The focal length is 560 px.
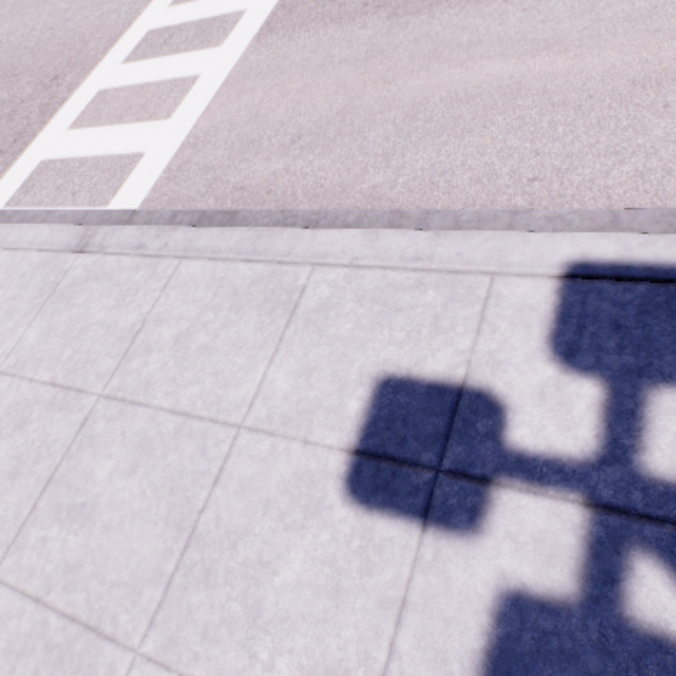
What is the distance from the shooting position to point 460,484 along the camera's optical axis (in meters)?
2.71

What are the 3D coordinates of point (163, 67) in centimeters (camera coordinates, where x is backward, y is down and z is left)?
(-744, -361, 231)

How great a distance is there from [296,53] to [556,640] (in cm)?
618

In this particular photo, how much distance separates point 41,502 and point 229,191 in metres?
3.08

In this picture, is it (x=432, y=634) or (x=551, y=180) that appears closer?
(x=432, y=634)

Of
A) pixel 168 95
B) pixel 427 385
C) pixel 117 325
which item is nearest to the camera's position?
pixel 427 385

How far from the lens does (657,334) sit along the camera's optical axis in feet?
9.06

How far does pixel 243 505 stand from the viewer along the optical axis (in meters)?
3.08

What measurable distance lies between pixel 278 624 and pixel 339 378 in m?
1.33

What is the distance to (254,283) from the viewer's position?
13.3ft

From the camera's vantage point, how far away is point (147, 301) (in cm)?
437

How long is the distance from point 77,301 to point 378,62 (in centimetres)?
368

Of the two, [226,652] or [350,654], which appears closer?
[350,654]

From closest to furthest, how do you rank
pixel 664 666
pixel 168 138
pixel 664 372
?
pixel 664 666 → pixel 664 372 → pixel 168 138

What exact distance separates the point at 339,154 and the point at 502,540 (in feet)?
11.9

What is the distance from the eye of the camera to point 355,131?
16.7 ft

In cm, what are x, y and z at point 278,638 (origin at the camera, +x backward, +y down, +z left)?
(-263, 140, 27)

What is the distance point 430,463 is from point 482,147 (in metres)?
2.71

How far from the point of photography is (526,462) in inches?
105

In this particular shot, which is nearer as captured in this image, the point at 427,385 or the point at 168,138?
the point at 427,385

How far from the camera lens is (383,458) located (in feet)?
9.62

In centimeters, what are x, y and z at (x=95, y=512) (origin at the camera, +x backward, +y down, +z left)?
(-342, 106, 147)

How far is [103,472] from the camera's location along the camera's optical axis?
11.7ft
